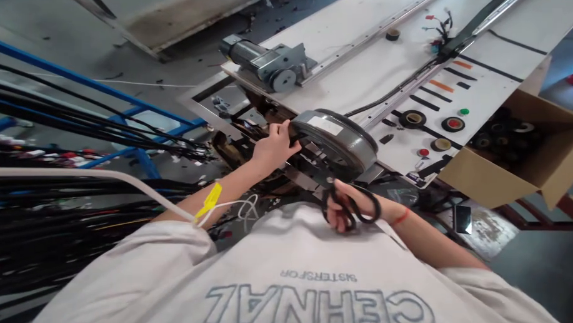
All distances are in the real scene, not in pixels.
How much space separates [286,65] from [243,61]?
13.8 cm

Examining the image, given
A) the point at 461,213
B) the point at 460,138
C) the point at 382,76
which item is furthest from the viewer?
the point at 461,213

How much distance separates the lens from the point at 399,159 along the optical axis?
1.612 feet

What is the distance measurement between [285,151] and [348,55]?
0.52 metres

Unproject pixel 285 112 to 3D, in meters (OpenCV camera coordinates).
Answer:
(-0.003, -0.267, 0.812)

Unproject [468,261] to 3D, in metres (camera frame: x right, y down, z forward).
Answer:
(0.282, 0.205, 0.277)

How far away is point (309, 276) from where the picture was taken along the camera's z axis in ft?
0.68

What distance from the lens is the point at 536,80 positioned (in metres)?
0.65

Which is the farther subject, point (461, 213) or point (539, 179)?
point (461, 213)

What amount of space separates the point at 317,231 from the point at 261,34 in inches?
96.31

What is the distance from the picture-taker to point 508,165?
72.0cm

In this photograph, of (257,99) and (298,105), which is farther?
(257,99)

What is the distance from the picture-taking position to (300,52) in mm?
548

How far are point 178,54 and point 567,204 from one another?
2991mm

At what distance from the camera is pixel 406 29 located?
22.63 inches

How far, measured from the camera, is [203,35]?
186.7 cm

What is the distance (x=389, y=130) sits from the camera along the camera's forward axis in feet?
1.70

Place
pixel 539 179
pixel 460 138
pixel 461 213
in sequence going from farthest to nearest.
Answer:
pixel 461 213
pixel 539 179
pixel 460 138

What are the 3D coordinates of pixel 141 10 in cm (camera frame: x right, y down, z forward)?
(-114.9, -160.9, 171.6)

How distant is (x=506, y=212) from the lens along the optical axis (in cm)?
85.5

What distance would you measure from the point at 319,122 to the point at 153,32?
216.3 cm

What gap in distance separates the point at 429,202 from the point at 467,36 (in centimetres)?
132.4
